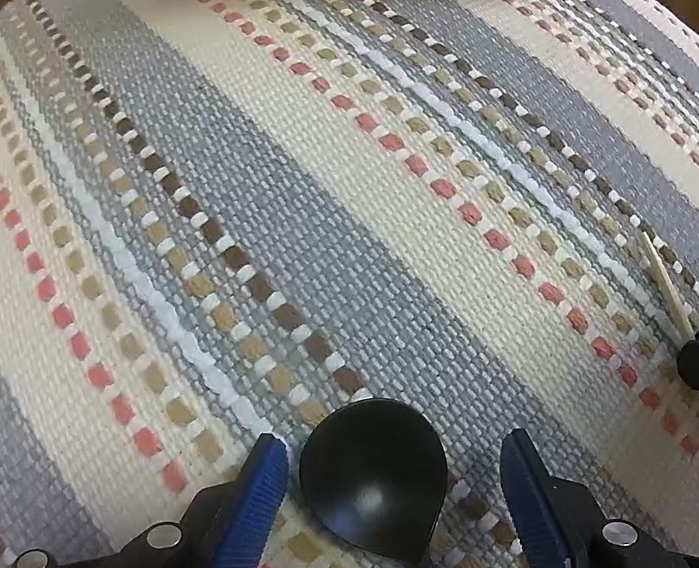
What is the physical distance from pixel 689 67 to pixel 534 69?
129 mm

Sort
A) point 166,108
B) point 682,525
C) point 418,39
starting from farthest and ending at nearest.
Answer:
point 418,39 → point 166,108 → point 682,525

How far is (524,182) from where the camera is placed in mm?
165

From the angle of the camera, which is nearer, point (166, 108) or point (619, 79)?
point (166, 108)

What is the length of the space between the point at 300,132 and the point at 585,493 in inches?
5.73

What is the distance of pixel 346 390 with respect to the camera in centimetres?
13.3

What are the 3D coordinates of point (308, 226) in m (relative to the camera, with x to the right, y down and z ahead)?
(-0.013, -0.019, 0.152)

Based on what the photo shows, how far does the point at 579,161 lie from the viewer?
171 mm

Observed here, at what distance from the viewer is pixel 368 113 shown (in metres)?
0.17

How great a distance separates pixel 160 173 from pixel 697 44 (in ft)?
1.09

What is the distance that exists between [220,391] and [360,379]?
1.61 inches

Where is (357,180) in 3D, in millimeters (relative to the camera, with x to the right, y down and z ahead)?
(2, -35, 160)

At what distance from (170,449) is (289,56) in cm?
15.5

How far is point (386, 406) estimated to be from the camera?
117 millimetres

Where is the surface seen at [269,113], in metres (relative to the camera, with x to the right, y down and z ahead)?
(-0.031, -0.064, 0.169)

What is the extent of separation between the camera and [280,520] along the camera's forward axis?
0.12m

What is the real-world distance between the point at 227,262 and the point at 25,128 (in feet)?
0.41

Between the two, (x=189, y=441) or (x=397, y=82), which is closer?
(x=189, y=441)

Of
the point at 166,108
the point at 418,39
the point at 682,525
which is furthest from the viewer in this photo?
the point at 418,39

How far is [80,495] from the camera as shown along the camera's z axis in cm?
11.5

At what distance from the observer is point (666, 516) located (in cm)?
12.1

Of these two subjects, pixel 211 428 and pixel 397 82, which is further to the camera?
pixel 397 82

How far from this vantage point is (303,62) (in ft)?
0.59
